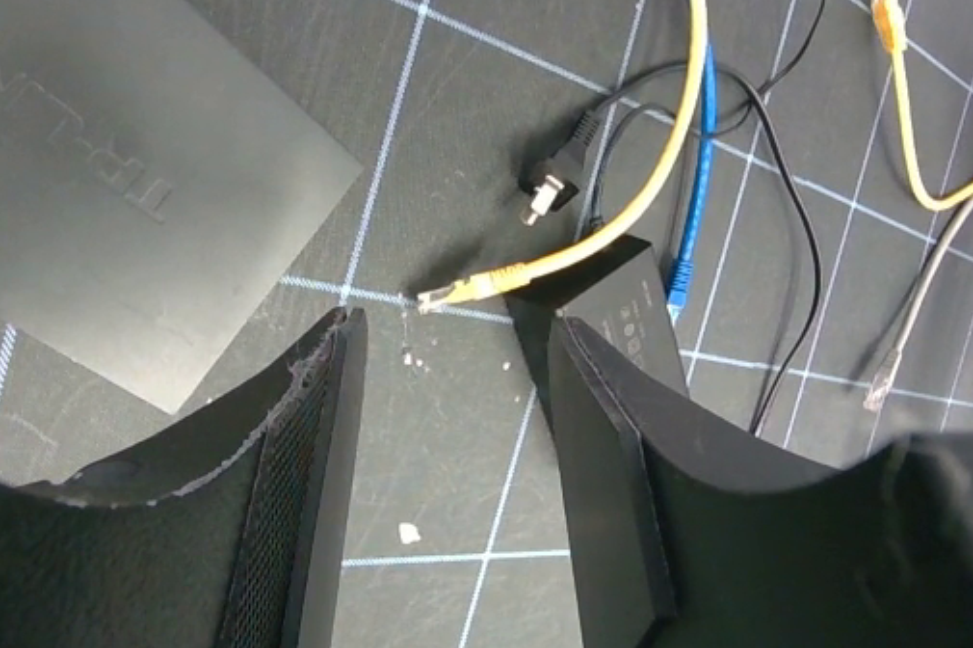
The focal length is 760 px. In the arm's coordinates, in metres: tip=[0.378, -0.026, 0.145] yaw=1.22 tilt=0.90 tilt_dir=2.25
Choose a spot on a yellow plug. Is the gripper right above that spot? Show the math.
Yellow plug: at (887, 10)
Going straight down, the gripper lands at: (273, 252)
Gap right in the image ≈ 0.365 m
Gap up in the image ≈ 0.106 m
Image right, in the arm's axes = (cos(yaw), sin(yaw)) = (cos(1.22), sin(1.22)) = (0.344, 0.939)
Image up, in the arm's axes = (-sin(yaw), cos(yaw)) = (-0.939, 0.344)
Move = gap right × image right + gap up × image up = 0.365 × (0.344, 0.939) + 0.106 × (-0.939, 0.344) = (0.026, 0.379) m
Target = tip + move = (0.378, -0.026) + (0.026, 0.379) = (0.404, 0.353) m
Distance to move = √(0.026² + 0.379²) = 0.380 m
Lined up (within 0.02 m)? 0.380 ≥ 0.02, so no
